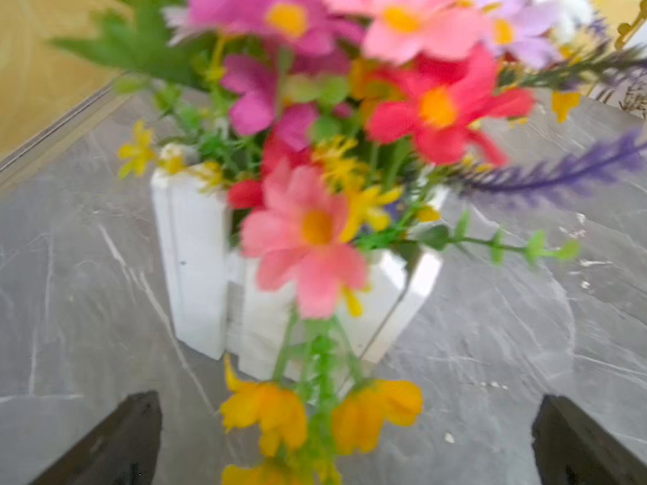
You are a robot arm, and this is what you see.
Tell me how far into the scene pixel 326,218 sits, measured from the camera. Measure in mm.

Around 87 millimetres

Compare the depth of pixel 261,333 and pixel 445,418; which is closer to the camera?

Pixel 261,333

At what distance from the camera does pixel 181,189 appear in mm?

Around 112 millimetres

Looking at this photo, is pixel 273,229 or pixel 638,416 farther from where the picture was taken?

Pixel 638,416

